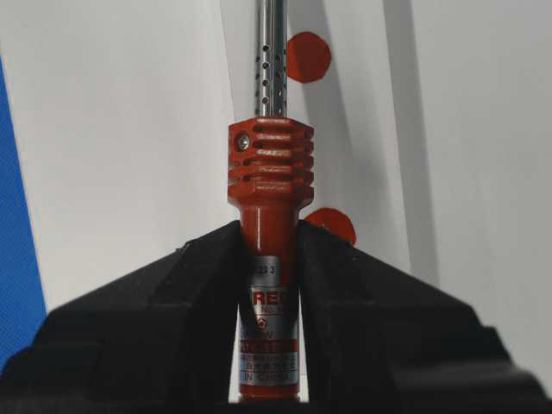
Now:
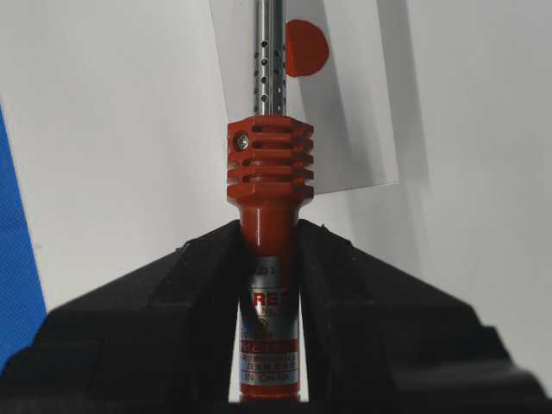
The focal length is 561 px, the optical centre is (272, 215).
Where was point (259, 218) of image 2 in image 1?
moved
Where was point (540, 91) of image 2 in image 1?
out of view
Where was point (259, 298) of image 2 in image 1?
moved
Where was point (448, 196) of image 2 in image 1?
hidden
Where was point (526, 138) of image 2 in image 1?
out of view
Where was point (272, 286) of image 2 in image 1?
moved
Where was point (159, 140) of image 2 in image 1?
hidden
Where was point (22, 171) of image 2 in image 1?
hidden
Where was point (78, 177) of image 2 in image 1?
hidden
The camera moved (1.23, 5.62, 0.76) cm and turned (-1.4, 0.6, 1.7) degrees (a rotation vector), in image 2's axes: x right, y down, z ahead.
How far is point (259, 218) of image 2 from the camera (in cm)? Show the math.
In image 1: it moved, so can't triangulate
Estimated depth ≈ 14.5 cm
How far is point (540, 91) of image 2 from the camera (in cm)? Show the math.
In image 1: out of view, so can't triangulate
Estimated depth ≈ 19.8 cm
